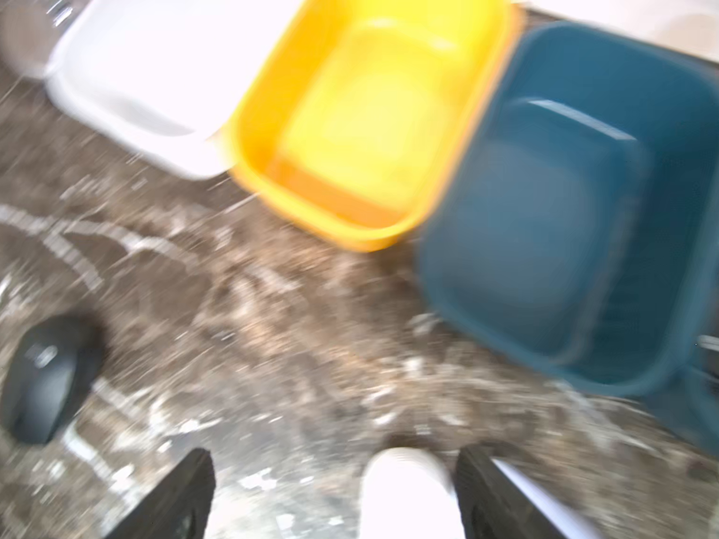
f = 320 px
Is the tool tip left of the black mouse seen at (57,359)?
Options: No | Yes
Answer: No
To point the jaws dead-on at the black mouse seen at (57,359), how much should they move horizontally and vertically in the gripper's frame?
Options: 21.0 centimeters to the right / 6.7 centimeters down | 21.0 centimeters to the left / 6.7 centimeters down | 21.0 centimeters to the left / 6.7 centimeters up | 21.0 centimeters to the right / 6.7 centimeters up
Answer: 21.0 centimeters to the left / 6.7 centimeters down
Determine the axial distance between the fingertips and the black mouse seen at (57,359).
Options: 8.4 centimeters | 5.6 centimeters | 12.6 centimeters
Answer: 12.6 centimeters
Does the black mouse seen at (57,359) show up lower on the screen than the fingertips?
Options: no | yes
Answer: no
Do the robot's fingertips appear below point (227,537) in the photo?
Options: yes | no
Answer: no
